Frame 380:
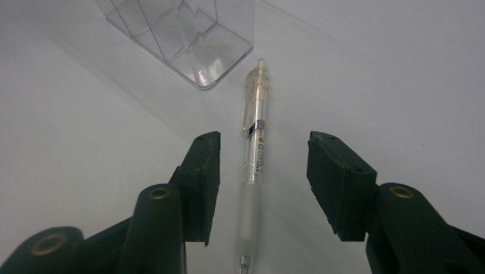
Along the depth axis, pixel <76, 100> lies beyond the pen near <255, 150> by 25 millimeters.
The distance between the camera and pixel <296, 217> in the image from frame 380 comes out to 146 millimeters.
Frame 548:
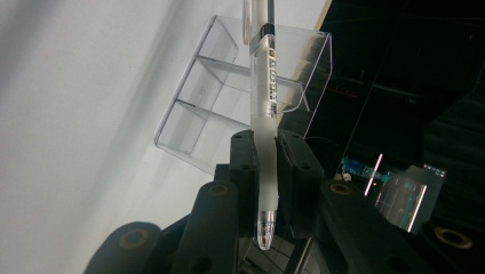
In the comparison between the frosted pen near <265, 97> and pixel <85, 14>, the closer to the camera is the frosted pen near <265, 97>.
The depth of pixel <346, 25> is 1750 millimeters.
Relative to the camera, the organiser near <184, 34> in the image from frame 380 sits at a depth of 206 millimeters.
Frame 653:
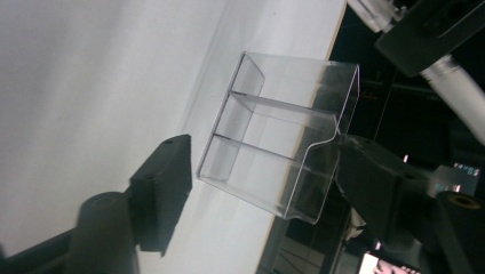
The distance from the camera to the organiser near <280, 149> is 188 millimeters.
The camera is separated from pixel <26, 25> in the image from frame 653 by 98 millimeters.
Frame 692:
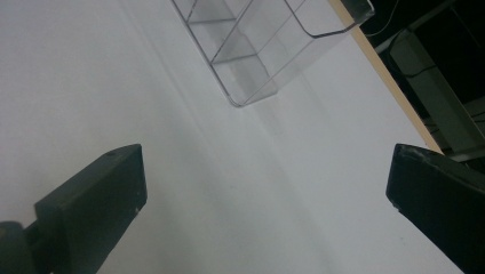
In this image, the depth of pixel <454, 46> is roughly 1246 millimeters.
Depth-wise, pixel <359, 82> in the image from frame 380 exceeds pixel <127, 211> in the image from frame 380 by 34 millimeters.
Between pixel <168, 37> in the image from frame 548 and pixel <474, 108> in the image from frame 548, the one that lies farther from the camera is pixel <474, 108> in the image from frame 548.
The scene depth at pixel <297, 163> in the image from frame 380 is 159 millimeters.
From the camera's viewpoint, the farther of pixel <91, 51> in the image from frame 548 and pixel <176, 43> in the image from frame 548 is pixel <176, 43> in the image from frame 548.
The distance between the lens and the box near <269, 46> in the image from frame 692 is 151 millimeters.
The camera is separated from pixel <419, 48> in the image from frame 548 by 1575 millimeters.
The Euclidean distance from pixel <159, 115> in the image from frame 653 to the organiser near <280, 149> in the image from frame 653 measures 90 millimeters.
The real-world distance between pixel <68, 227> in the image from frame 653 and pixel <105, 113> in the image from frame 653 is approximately 65 millimeters.
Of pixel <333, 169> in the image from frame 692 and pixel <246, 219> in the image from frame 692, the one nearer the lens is pixel <246, 219> in the image from frame 692.
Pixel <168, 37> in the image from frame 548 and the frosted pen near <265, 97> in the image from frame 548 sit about 123 millimeters from each other.
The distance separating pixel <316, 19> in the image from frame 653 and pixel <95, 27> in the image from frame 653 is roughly 331 millimeters.
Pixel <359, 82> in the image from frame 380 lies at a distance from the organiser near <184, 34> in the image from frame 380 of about 143 millimeters.
